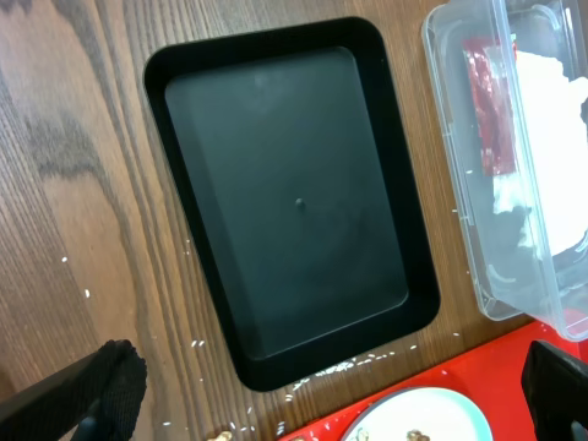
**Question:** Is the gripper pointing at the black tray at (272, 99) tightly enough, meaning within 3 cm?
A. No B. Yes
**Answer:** A

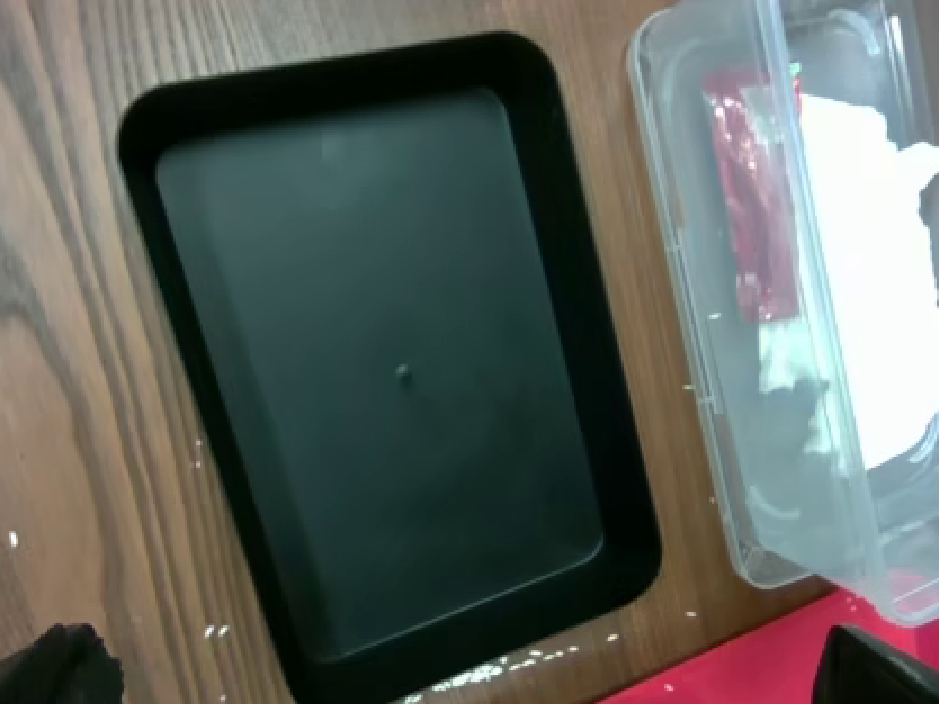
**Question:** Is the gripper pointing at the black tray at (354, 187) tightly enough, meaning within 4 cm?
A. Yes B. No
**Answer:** B

